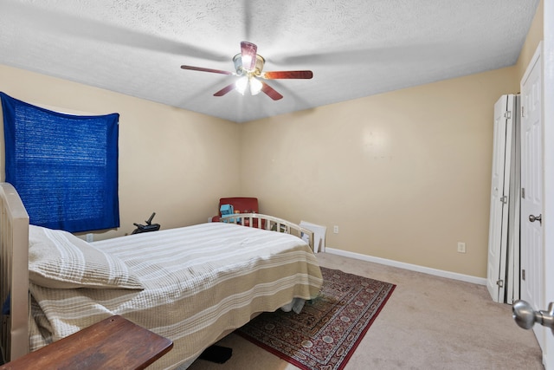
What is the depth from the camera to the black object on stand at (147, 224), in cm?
322.5
